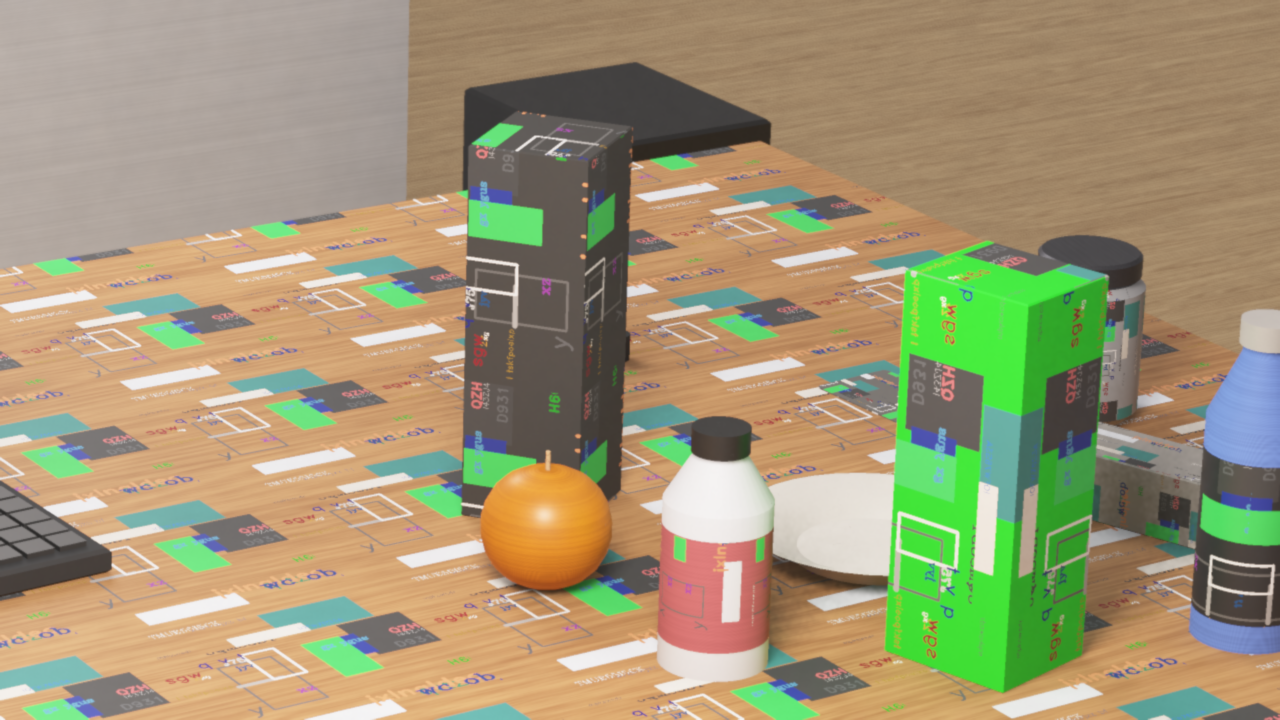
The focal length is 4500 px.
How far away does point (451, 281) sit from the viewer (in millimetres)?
2819

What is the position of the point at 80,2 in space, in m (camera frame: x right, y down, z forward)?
(-0.552, -0.353, 4.445)

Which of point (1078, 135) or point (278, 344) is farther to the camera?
point (1078, 135)

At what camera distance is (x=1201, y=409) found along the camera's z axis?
2643mm

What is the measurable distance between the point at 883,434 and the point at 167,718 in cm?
56.1

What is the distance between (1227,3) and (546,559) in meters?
3.825

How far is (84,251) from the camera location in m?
4.534

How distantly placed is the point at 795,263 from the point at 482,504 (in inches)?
19.39

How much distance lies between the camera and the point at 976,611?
2.243m

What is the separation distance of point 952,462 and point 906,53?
11.573 feet

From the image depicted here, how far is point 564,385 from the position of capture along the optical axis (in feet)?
7.878

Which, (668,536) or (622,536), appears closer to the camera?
(668,536)

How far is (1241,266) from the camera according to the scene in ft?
16.252

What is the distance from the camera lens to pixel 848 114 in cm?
546.0

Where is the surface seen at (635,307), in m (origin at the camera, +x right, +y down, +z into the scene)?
(-0.003, -0.032, 2.784)

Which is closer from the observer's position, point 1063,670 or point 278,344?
point 1063,670

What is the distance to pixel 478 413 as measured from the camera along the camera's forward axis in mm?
2424
